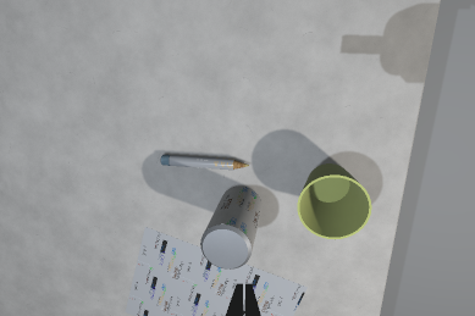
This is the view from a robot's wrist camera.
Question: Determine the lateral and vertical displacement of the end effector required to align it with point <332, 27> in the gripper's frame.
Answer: That's 10.9 cm to the right and 8.9 cm up.

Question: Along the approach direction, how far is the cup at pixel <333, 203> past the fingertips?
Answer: 31.8 cm or so.

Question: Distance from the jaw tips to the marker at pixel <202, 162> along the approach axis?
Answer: 34.3 cm from the fingertips.

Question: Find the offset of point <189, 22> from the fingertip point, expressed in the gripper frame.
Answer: To get to point <189, 22>: 7.8 cm to the left, 9.4 cm up and 37.7 cm forward.

